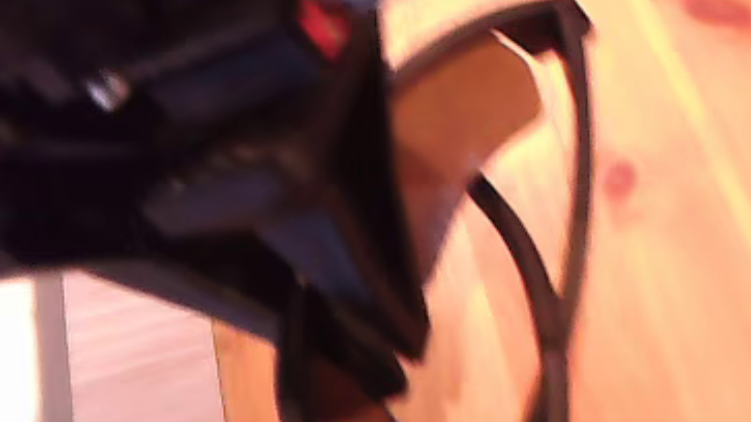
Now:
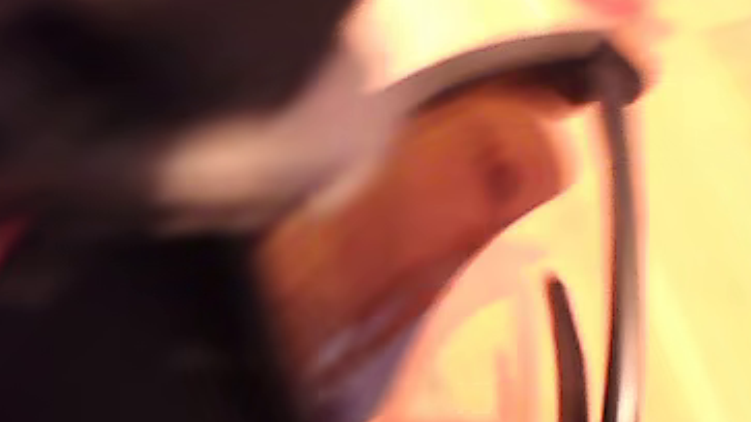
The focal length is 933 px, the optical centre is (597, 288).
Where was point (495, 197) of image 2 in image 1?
moved
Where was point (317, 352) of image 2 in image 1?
moved
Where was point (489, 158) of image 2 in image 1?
moved
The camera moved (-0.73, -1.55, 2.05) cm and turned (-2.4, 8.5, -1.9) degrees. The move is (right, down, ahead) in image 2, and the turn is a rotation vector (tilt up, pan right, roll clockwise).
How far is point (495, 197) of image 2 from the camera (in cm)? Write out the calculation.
Same point in image 1: it moved, so can't triangulate
Depth by eye: about 15.7 cm
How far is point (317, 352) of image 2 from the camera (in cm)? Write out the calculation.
Same point in image 1: it moved, so can't triangulate
Depth by eye: about 13.5 cm
